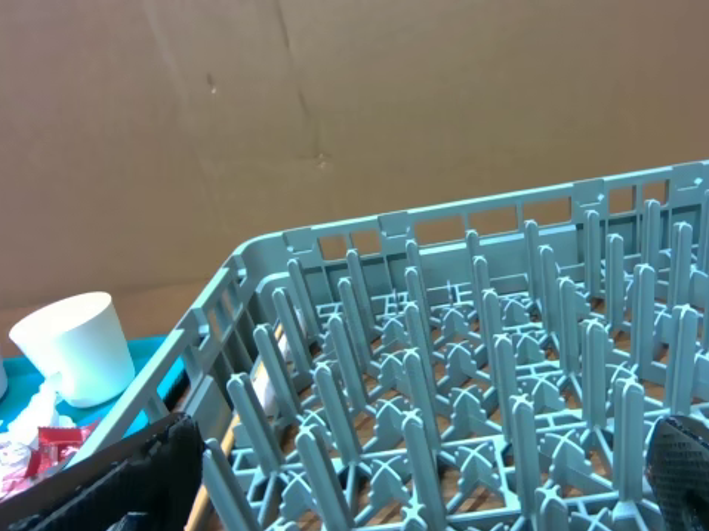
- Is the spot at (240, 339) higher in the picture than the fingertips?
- yes
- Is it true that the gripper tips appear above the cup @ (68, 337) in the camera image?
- no
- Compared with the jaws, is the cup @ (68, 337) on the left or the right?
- left
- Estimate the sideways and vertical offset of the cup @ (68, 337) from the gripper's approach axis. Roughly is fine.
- left: 29 centimetres, down: 14 centimetres
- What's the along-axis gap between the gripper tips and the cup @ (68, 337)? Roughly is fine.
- around 25 centimetres
